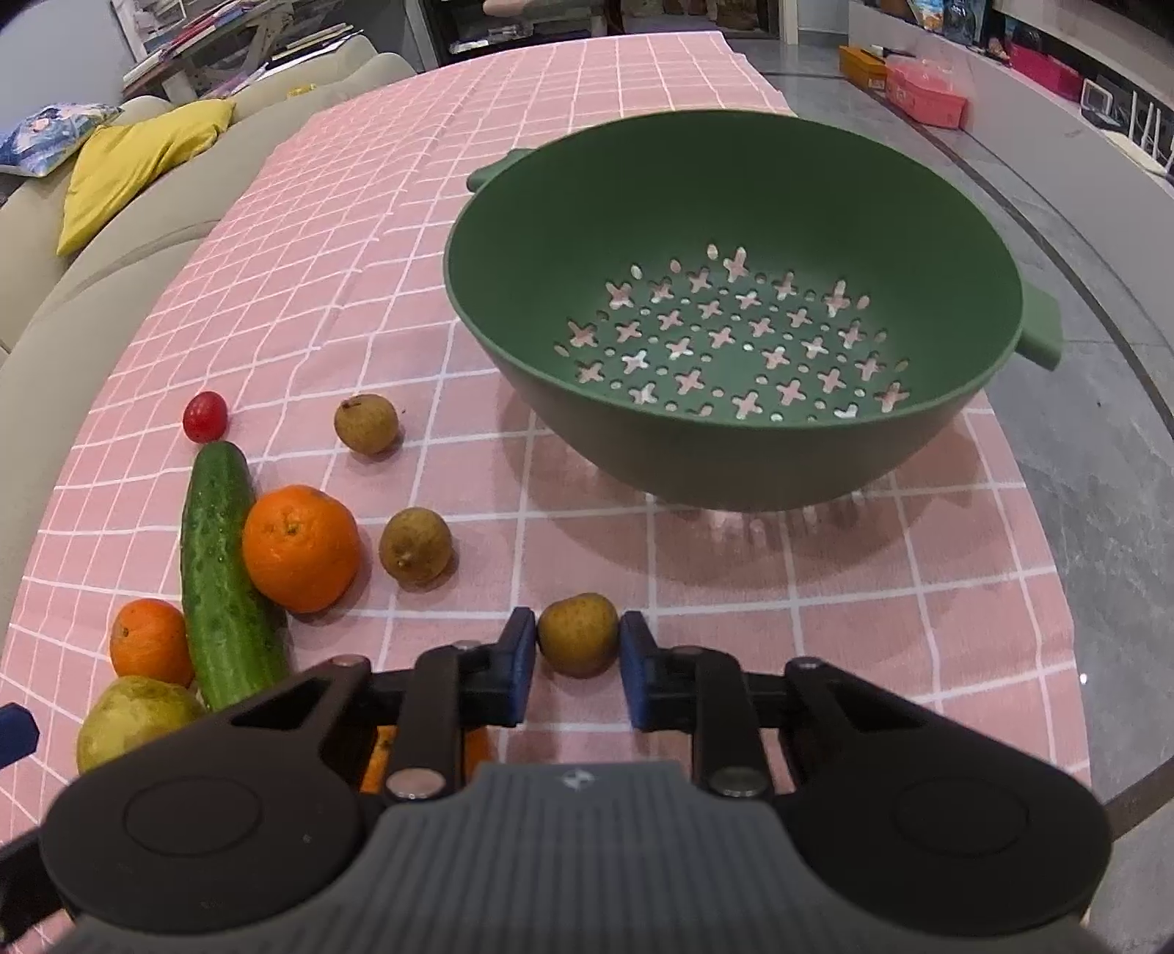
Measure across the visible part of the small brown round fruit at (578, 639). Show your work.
Actual size ≈ 2.3 cm
Edges: (578, 594), (578, 679)
Apparent size = 679 - 594 = 85 px
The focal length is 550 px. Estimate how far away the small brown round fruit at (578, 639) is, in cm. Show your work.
Depth = focal length * actual size / apparent size = 550 * 2.3 / 85 = 14.9 cm
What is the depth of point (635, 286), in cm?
25.7
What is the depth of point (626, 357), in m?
0.240
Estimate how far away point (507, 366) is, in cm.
13.6
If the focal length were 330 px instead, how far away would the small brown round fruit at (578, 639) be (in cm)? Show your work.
Depth = focal length * actual size / apparent size = 330 * 2.3 / 85 = 8.9 cm
